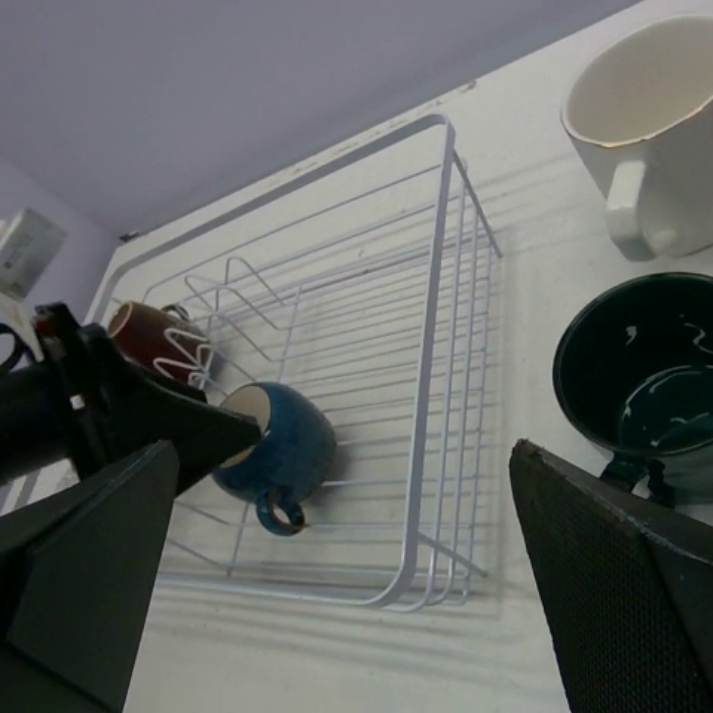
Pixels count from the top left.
Q1. To move the small brown cup @ 161,340 away from the middle of the image, do I slide it right or left?
A1. Left.

Q2. If I pad the canvas so the small brown cup @ 161,340 ends up centred, which side needs no padding, left or right?
A2. Right.

Q3. Which would a lidar pulse from the camera bounce back from sooner: the mug @ 669,75 or the small brown cup @ 161,340?
A3. The mug.

Q4. Assuming they are the same real size, which would fill less of this camera's frame, the mug @ 669,75 or the small brown cup @ 161,340?
A4. The small brown cup.

